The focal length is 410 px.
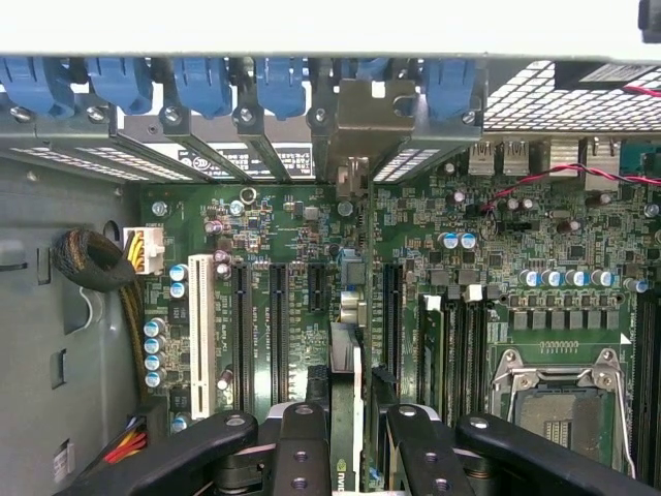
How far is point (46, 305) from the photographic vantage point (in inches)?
6.12

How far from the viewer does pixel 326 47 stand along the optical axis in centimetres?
7.0

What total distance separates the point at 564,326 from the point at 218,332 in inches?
7.51

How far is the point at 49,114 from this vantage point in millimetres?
103

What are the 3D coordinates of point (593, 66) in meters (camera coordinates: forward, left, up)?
(0.082, -0.054, 0.038)

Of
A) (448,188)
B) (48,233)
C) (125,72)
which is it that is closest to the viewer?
(125,72)

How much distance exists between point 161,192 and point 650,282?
27.3 cm

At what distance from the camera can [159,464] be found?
0.266ft

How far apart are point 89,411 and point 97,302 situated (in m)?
0.050

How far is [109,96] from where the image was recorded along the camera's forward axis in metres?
0.099

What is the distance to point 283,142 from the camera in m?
0.124

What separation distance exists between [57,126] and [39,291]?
74 millimetres

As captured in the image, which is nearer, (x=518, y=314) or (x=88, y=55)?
(x=88, y=55)

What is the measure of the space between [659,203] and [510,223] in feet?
0.285

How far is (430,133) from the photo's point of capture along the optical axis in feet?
0.368

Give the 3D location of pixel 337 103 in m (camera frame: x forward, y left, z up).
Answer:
(0.108, -0.002, 0.040)

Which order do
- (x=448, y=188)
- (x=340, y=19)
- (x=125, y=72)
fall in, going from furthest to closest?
(x=448, y=188)
(x=125, y=72)
(x=340, y=19)

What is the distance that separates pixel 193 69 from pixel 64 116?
41 millimetres

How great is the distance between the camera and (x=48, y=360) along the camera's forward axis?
0.156m

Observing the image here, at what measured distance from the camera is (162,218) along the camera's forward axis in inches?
8.57

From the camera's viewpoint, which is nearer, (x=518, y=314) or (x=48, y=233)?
(x=48, y=233)

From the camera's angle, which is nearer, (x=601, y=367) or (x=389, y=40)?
(x=389, y=40)

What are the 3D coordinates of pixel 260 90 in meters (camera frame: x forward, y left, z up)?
(0.097, 0.017, 0.039)
